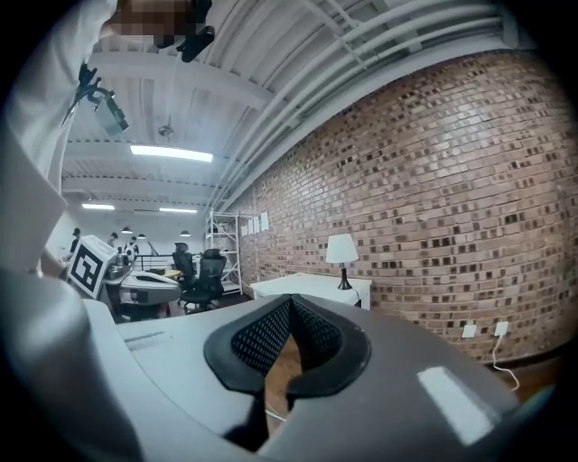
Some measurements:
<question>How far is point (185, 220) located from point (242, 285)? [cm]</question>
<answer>approximately 373.6 cm</answer>
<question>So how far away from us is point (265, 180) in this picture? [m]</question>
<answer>approximately 2.189 m</answer>
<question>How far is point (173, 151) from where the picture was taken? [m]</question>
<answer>approximately 1.359 m</answer>
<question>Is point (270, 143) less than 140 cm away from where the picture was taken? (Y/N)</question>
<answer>N</answer>
